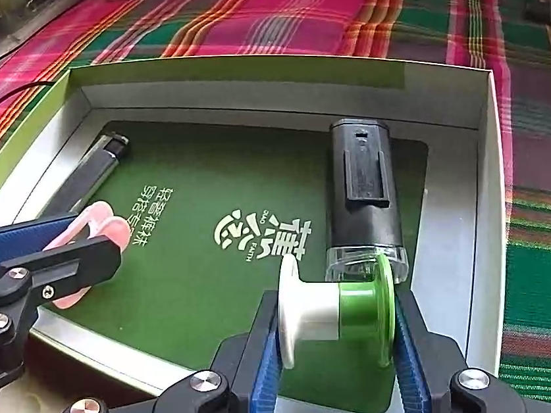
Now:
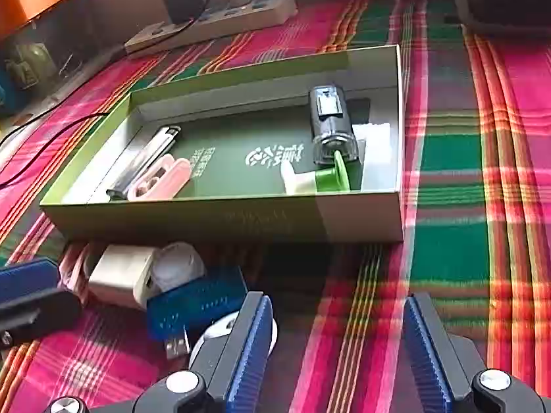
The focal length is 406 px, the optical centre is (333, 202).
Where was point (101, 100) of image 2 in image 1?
[56, 55]
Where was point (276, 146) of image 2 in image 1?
[267, 215]
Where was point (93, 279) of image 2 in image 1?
out of view
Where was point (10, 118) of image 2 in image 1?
out of view
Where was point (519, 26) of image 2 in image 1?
out of view
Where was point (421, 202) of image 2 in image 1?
hidden
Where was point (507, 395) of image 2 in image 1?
on the gripper
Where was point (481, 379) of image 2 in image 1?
on the gripper
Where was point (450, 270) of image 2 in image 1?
out of view
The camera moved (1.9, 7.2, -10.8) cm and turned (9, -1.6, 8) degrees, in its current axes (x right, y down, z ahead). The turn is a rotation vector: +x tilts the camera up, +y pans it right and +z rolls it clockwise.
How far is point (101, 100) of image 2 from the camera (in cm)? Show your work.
Same point in image 1: (56, 55)
Lens distortion: too large to triangulate
Depth ≈ 43.2 cm
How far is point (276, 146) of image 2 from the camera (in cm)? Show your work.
Same point in image 1: (267, 215)
Lens distortion: small
Without the rotation = (267, 215) rotated by (-9, 1.6, -8) degrees = (284, 288)
Shift in y = 288 − 146 = 142 px
Pixels from centre = 288 − 202 = 86 px
Depth = (focal length × move down − pixels from centre × move ahead) ÷ shift = (406 × 7.2 − 86 × (-10.8)) ÷ 142 = (2923.2 − (-928.8)) ÷ 142 = 3852 ÷ 142 = 27.1 cm
